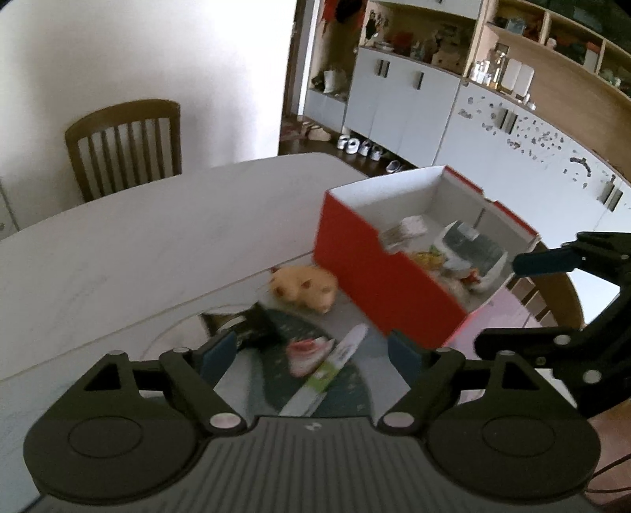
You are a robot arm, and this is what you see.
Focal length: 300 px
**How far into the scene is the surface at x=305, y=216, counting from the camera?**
That's 479 mm.

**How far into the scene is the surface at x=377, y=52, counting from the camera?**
That's 1929 mm.

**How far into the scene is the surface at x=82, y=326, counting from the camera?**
That's 270 mm.

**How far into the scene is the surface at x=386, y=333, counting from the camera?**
That's 330 mm.

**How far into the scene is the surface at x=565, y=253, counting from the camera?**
That's 151 mm.

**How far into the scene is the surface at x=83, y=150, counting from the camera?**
That's 786 mm.

